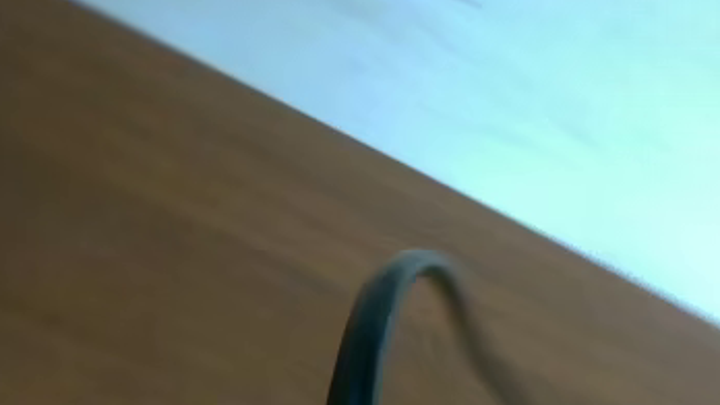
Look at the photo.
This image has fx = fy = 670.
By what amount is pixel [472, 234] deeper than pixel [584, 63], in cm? 10.6
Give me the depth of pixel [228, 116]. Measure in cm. 55.5
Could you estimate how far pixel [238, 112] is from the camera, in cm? 56.4
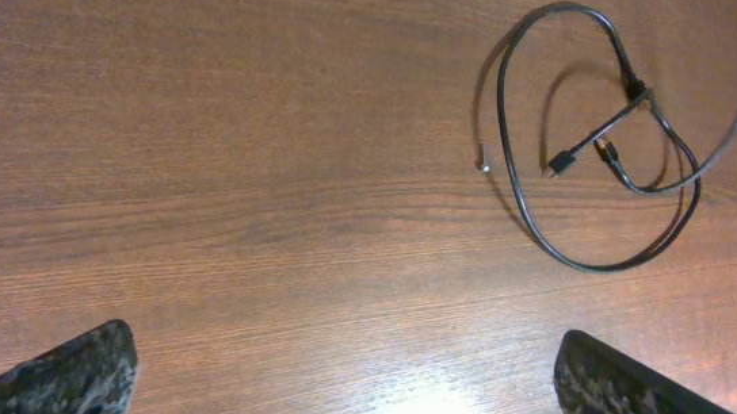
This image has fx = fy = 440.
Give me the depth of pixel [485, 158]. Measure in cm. 38.2
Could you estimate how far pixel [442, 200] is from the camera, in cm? 36.3
